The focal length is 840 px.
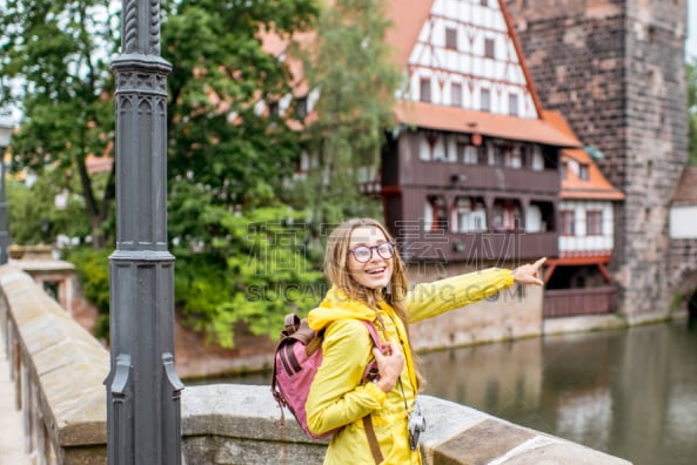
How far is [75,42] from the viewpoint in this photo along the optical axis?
17.5 meters

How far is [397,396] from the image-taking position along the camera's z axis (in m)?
2.33

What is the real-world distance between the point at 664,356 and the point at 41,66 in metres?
17.8

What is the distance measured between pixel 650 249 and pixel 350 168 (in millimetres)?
15579

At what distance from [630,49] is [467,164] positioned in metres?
10.6

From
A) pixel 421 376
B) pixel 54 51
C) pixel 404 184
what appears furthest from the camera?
pixel 404 184

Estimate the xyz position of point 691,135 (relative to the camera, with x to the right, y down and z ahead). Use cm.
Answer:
(1592, -450, 3852)

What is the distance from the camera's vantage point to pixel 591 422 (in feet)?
50.8

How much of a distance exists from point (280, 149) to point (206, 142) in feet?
5.72

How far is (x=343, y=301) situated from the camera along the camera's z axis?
7.66 feet

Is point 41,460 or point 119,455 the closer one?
point 119,455

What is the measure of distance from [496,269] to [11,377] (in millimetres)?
6870

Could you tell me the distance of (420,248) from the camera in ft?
71.6

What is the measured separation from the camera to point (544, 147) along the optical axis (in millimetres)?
26147

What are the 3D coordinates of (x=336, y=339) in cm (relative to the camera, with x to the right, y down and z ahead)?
(-3, 28, 220)

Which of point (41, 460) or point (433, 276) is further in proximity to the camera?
point (433, 276)

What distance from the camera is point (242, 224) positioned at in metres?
18.1

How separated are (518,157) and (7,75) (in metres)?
14.3

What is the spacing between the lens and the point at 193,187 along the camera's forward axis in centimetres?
1840

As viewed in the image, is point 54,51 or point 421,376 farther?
point 54,51

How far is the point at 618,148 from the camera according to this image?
30106 millimetres

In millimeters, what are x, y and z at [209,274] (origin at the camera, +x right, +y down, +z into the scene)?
(-3100, 938, 18925)

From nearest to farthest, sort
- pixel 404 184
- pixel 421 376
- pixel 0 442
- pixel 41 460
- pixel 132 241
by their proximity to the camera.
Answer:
pixel 132 241 < pixel 421 376 < pixel 41 460 < pixel 0 442 < pixel 404 184
